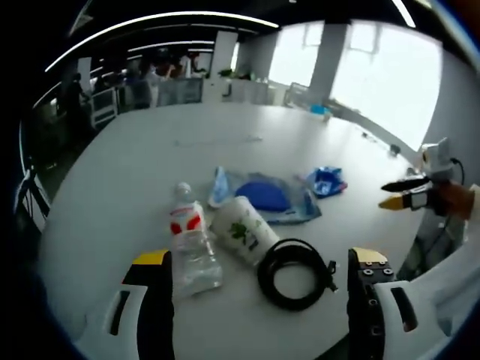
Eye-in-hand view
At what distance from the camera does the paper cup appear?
19.8 cm
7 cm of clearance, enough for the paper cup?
no
